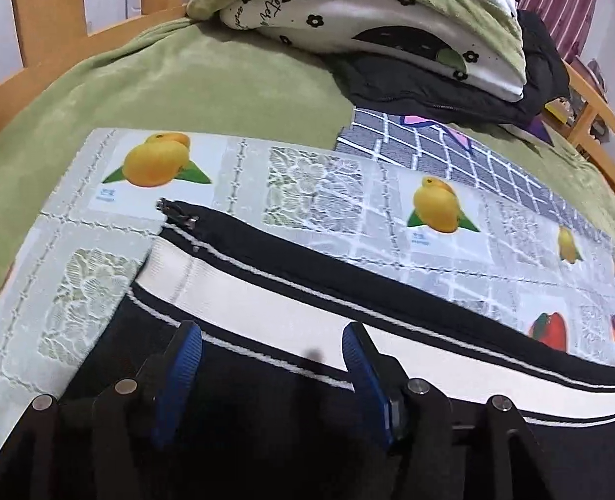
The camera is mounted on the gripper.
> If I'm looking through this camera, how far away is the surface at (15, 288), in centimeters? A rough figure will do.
12
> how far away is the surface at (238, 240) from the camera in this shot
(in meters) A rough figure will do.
0.16
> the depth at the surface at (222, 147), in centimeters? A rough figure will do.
23
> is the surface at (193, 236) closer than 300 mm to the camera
Yes
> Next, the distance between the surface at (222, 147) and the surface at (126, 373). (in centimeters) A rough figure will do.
19
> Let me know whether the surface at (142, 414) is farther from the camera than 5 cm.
Yes
